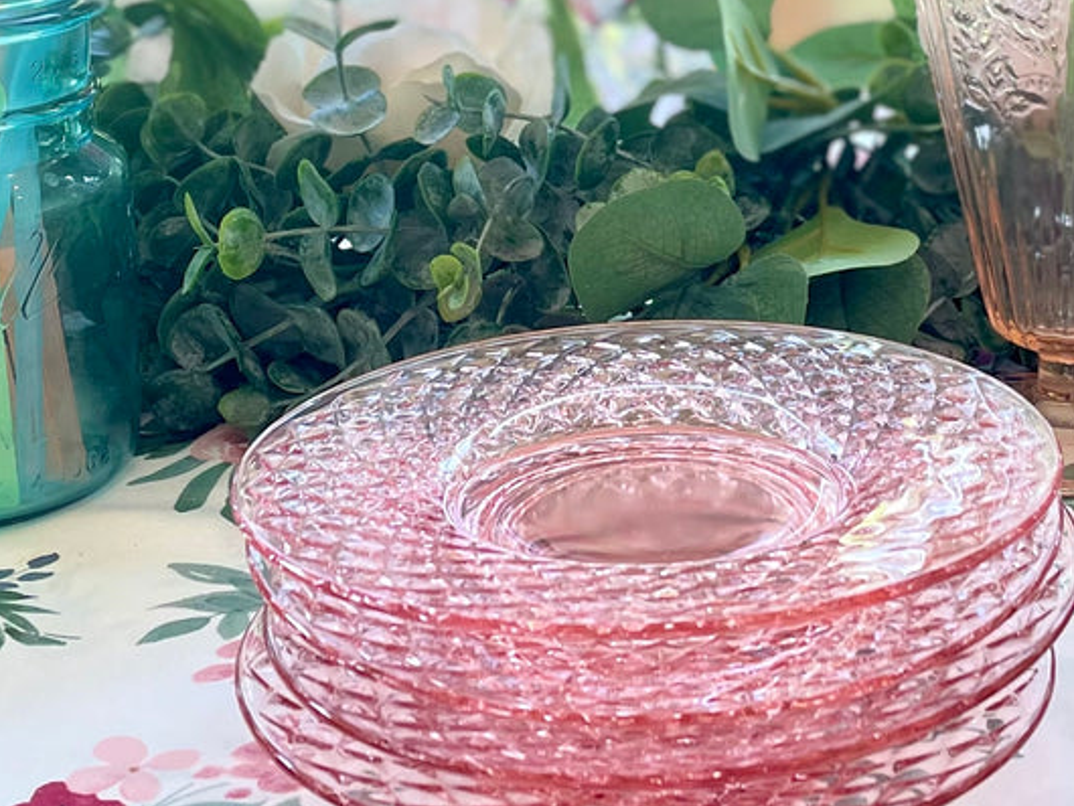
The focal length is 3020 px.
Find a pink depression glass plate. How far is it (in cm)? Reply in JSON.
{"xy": [698, 709], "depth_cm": 53.1}
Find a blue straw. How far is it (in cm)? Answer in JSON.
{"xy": [1, 175], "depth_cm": 65.6}
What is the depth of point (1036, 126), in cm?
68.3
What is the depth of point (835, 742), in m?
0.538
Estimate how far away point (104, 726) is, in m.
0.591
